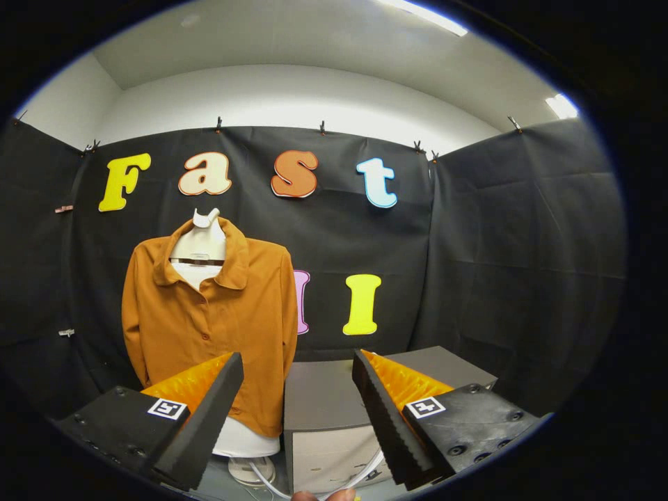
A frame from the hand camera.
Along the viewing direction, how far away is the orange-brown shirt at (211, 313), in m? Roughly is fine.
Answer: Approx. 0.42m
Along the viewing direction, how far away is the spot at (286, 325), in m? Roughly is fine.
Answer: Approx. 0.46m
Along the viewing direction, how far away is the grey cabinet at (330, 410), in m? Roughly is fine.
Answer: Approx. 0.35m
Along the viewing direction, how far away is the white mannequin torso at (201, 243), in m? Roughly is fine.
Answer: Approx. 0.44m
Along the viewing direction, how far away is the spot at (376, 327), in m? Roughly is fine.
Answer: Approx. 1.00m
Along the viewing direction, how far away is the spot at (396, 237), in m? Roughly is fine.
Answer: Approx. 1.05m
